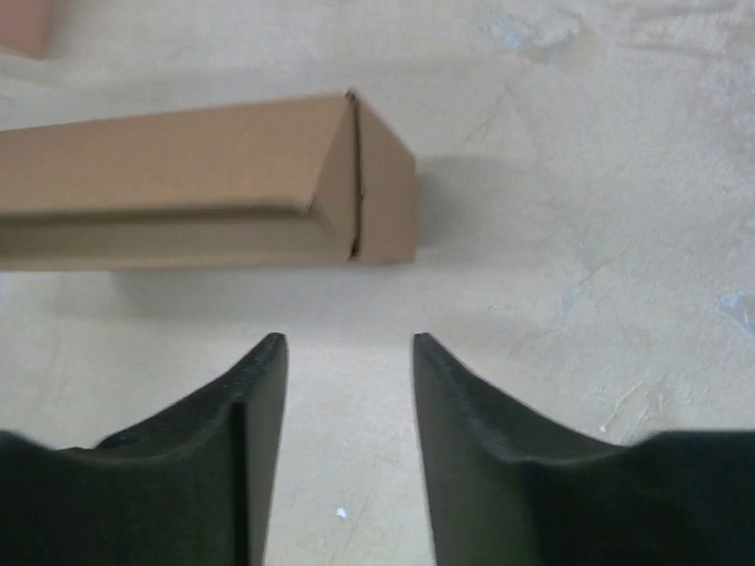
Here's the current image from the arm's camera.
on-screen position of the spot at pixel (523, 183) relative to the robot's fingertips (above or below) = above
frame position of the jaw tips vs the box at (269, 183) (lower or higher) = lower
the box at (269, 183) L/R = left
